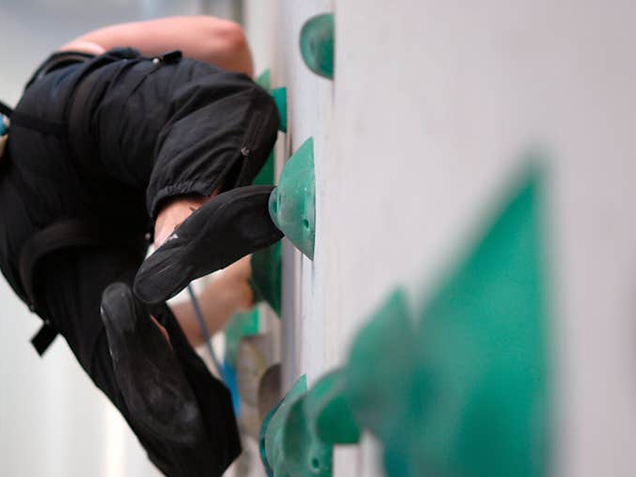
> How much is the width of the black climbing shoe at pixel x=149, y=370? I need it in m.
Approx. 0.09 m.
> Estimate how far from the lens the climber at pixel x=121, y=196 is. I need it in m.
Approx. 2.09 m.
